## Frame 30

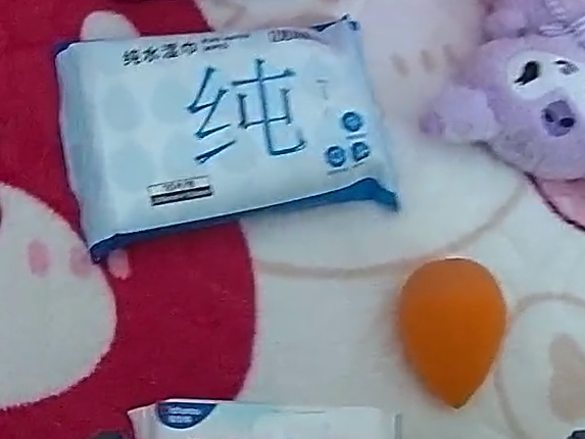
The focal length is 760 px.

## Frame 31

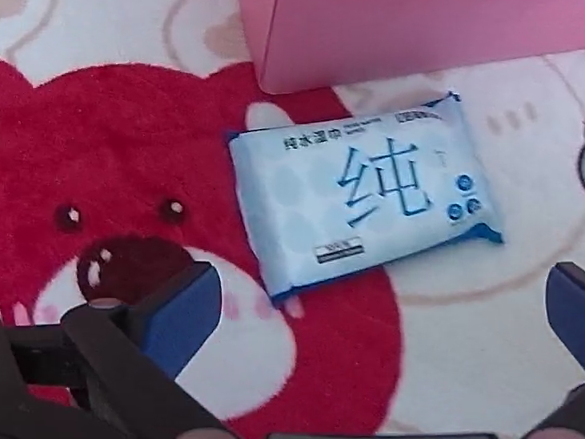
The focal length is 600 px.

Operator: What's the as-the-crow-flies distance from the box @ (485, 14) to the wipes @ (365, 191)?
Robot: The real-world distance between the box @ (485, 14) and the wipes @ (365, 191) is approximately 104 mm.
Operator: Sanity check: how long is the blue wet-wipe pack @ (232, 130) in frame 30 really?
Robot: The longest visible dimension of the blue wet-wipe pack @ (232, 130) in frame 30 is 119 mm.
